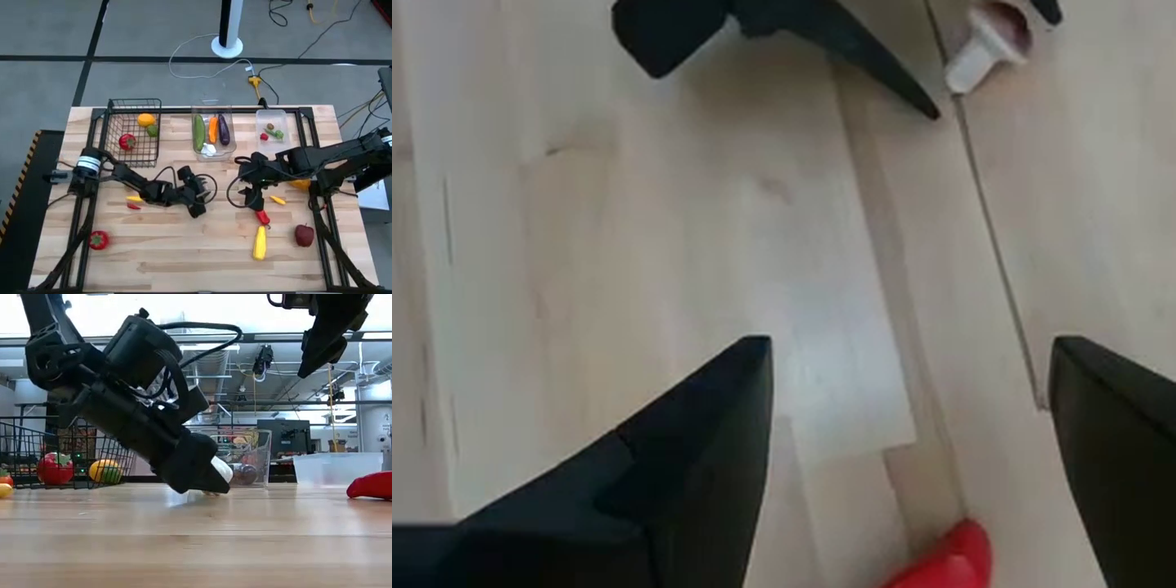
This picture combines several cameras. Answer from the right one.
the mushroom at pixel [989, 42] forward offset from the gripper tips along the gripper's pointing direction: 18 centimetres
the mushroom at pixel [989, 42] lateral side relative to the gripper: right
